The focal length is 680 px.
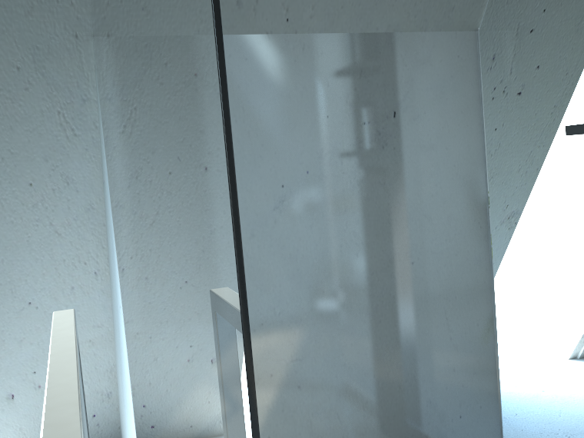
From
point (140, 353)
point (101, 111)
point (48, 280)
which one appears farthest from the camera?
point (48, 280)

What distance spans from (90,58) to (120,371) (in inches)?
37.0

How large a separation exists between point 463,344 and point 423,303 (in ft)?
0.58

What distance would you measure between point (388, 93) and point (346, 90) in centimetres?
12

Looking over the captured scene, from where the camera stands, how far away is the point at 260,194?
5.52 ft

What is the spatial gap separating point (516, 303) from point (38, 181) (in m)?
1.28

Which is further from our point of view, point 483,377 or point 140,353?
point 483,377

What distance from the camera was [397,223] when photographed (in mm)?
1801

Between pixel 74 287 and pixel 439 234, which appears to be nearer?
pixel 439 234

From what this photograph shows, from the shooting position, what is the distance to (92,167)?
1759 mm

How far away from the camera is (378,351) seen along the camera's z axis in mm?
1802

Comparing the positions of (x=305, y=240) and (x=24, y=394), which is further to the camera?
(x=24, y=394)

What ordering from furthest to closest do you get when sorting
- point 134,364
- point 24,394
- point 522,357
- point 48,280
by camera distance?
point 24,394
point 48,280
point 522,357
point 134,364

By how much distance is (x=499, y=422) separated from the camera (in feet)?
6.34

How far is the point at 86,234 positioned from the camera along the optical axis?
189cm

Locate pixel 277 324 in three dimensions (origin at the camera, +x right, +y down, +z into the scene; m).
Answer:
(-0.04, 0.27, 1.71)

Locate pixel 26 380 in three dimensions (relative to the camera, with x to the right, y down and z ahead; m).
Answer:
(-0.84, 0.51, 2.19)

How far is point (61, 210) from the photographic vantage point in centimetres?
181

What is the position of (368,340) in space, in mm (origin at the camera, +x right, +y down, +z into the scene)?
(202, 319, 1791)

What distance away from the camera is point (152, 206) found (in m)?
0.79

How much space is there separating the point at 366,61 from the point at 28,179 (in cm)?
90

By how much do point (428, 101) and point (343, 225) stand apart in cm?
41

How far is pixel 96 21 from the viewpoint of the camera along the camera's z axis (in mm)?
1369
